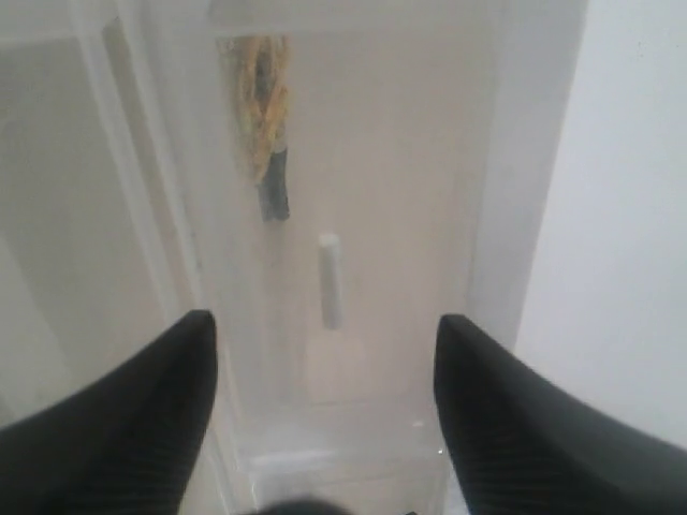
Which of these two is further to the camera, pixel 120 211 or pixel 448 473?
pixel 448 473

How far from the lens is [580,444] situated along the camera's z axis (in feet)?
0.220

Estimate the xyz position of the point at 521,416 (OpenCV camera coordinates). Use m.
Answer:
(0.026, 0.026, 0.077)

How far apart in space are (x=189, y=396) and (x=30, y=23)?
3.44 inches

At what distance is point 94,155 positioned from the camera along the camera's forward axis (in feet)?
0.446

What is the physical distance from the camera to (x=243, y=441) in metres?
0.198

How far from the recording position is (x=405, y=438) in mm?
204

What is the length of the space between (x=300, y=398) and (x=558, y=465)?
0.462ft

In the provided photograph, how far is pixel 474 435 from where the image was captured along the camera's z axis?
0.320ft

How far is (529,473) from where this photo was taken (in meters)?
0.074

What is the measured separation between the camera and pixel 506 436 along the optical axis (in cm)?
8.2

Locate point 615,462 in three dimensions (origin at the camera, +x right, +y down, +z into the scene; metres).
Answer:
(0.032, 0.026, 0.062)

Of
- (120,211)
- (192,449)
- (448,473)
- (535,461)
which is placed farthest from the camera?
(448,473)

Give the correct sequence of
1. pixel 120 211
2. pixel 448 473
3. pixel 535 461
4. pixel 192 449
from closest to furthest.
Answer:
pixel 535 461
pixel 192 449
pixel 120 211
pixel 448 473

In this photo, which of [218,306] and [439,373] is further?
[218,306]

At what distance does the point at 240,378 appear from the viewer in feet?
0.612

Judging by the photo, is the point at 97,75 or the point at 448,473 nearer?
the point at 97,75

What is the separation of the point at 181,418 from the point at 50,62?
86mm

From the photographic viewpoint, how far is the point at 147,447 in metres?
0.075

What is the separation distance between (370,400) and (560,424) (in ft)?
0.422

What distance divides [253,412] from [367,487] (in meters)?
0.063

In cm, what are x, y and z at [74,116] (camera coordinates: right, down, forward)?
(-6.5, -2.9, 13.0)

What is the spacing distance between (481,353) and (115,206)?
4.09 inches
